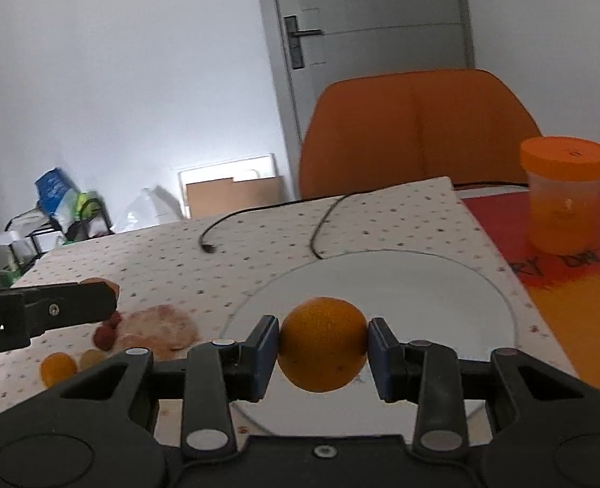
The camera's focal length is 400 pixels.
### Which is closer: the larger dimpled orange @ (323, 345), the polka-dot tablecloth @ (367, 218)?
the larger dimpled orange

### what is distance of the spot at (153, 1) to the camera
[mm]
about 1482 mm

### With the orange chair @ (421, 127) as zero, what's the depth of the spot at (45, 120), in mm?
about 1001 mm

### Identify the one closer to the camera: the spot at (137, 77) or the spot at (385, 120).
the spot at (385, 120)

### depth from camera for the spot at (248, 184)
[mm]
about 1760 mm

